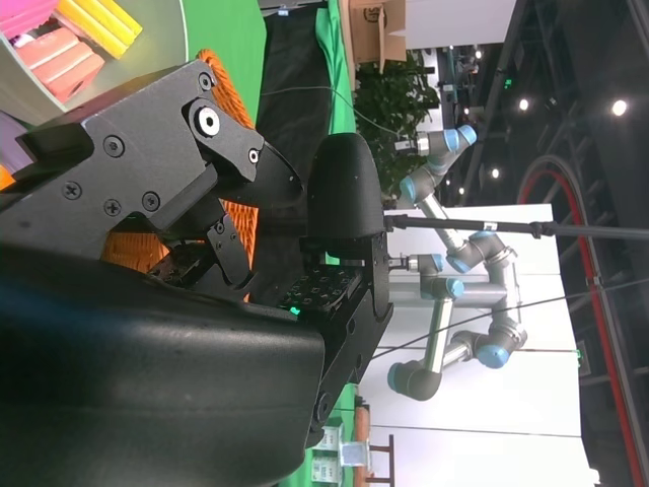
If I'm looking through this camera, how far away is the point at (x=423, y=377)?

134.5 cm

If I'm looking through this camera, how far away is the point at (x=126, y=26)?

29.6 cm

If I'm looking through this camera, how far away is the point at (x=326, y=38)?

112.9 cm

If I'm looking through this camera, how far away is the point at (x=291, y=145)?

104.0 cm

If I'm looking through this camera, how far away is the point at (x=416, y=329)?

179.4 cm

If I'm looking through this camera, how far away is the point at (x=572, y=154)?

354.8 cm

